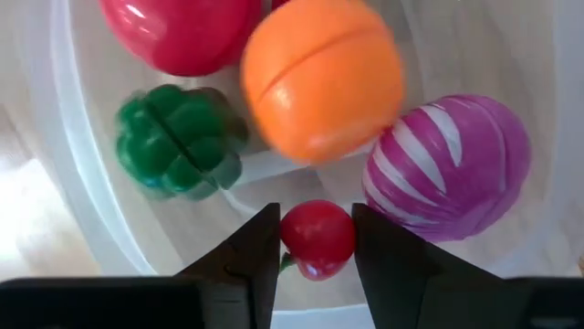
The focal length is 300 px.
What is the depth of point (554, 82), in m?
0.122
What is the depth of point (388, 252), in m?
0.074
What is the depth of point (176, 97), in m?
0.102
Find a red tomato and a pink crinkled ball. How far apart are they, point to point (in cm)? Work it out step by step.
Red tomato: pixel (317, 228), depth ≈ 9.2 cm
Pink crinkled ball: pixel (447, 169), depth ≈ 8.4 cm
Difference in the image plane ≈ 4.1 cm
Depth difference = 9.2 - 8.4 = 0.8 cm
Total distance = √(difference in the image plane² + depth difference²) = √(4.1² + 0.8²) = 4.2 cm
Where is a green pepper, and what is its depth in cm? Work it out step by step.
Position in the image: (183, 131)
Edges: (119, 137), (242, 147)
Span in the image = √((242 - 119)² + (147 - 137)²) = 123 px
True span ≈ 4.4 cm
Depth = focal length × true span / span in the image = 300 × 4.4 / 123 = 10.7 cm
